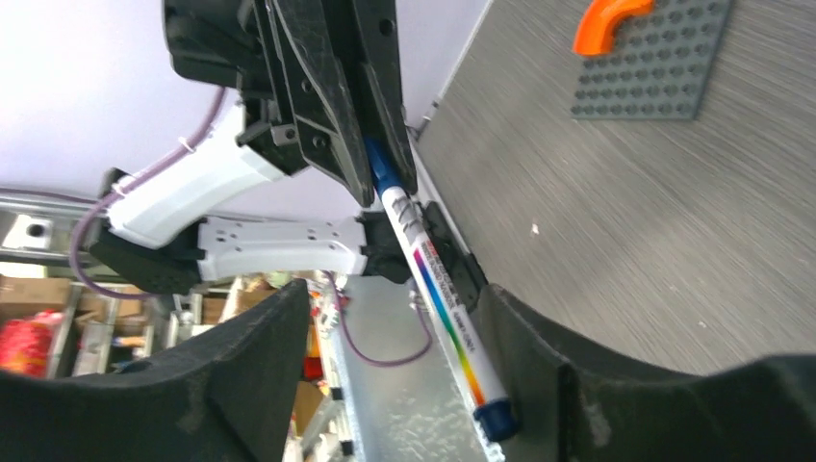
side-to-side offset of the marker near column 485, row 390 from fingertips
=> 1.0 inches to the right.
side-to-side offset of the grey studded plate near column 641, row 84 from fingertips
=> 8.8 inches to the right.
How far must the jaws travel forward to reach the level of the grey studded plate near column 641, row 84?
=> Approximately 10.6 inches.
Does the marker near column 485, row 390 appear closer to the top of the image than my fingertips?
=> No.
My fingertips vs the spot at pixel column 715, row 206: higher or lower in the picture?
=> Lower.
